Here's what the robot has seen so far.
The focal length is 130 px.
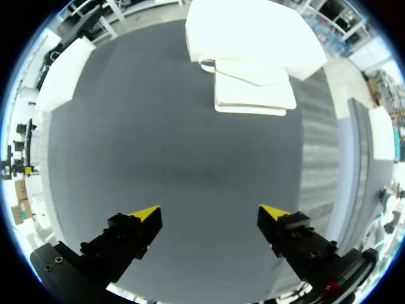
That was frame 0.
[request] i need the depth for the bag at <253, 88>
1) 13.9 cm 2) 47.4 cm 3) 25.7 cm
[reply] 3
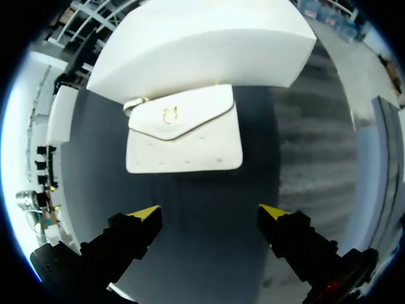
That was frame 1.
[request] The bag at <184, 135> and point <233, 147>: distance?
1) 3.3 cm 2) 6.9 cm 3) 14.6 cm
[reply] 2
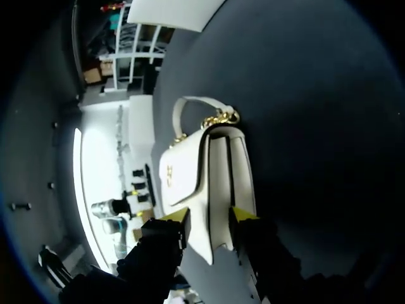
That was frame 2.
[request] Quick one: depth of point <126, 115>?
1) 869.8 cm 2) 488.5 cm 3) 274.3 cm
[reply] 3
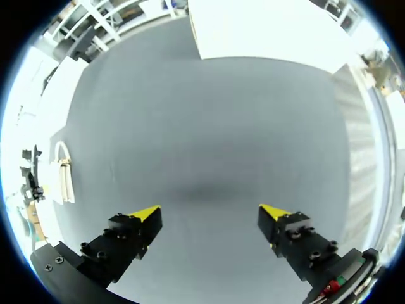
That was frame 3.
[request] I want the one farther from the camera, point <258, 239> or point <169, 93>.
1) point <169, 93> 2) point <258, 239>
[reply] 1
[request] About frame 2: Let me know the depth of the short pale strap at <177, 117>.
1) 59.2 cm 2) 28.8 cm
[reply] 2
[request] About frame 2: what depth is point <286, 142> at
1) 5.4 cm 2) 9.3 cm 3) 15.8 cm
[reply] 2
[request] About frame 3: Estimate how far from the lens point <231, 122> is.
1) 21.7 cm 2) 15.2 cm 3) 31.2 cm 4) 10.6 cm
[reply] 1
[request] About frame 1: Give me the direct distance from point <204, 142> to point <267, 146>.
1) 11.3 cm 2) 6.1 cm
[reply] 1
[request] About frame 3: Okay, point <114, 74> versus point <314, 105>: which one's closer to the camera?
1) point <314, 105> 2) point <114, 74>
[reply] 1
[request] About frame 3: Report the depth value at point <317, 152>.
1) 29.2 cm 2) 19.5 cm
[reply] 2
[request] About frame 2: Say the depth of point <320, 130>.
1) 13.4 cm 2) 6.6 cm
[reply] 2
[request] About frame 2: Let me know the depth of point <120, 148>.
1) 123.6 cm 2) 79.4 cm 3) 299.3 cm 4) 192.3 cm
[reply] 4
